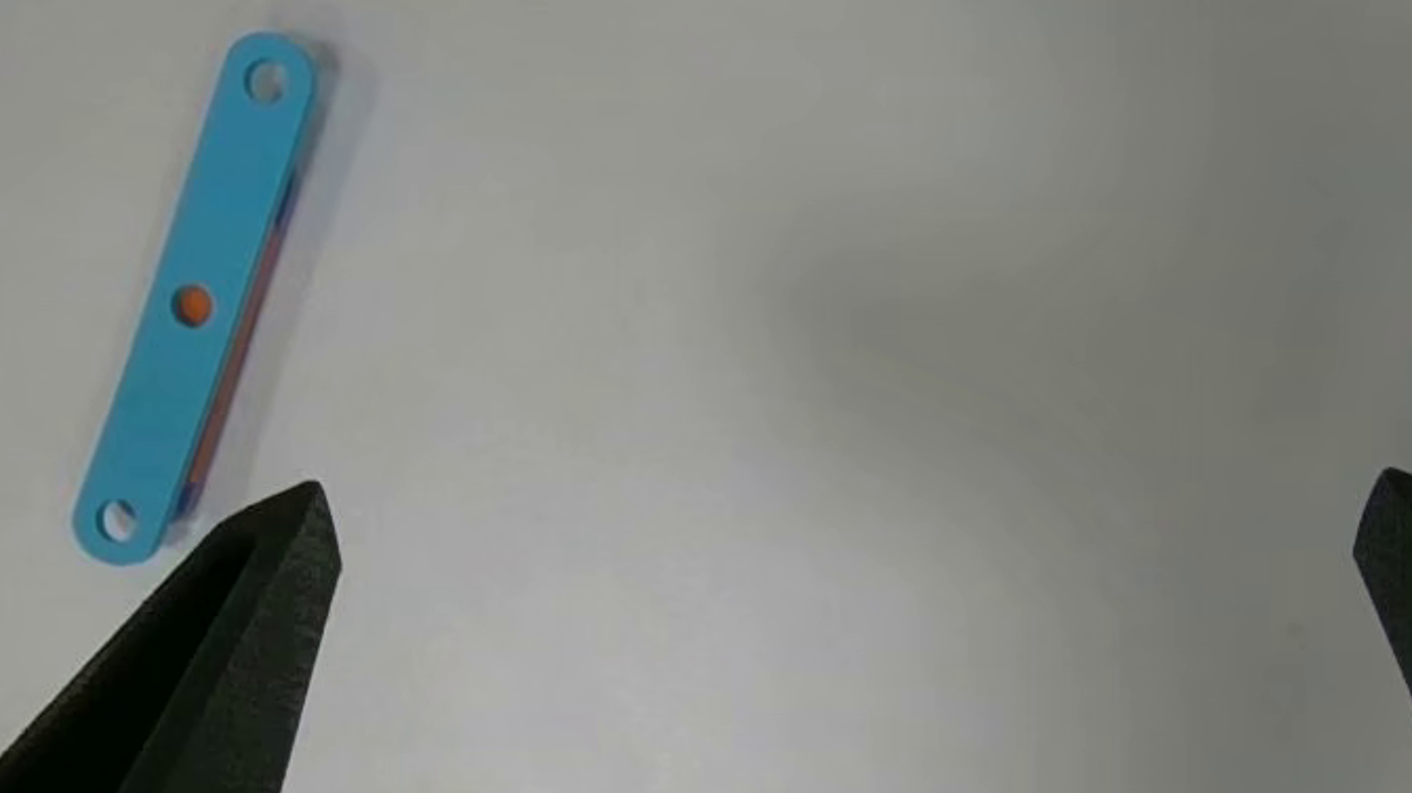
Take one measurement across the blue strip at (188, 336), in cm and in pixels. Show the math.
Physical size ≈ 11.8 cm
Edge pixels: (114, 562), (287, 39)
Apparent size = √((287 − 114)² + (562 − 39)²) = 551 px
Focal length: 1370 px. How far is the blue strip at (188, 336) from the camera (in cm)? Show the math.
Depth = focal length × physical size / apparent size = 1370 × 11.8 / 551 = 29.3 cm
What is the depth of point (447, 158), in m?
0.30
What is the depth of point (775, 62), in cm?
29.1
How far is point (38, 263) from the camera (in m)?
0.31
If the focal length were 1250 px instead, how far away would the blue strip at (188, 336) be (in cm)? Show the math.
Depth = focal length × physical size / apparent size = 1250 × 11.8 / 551 = 26.8 cm
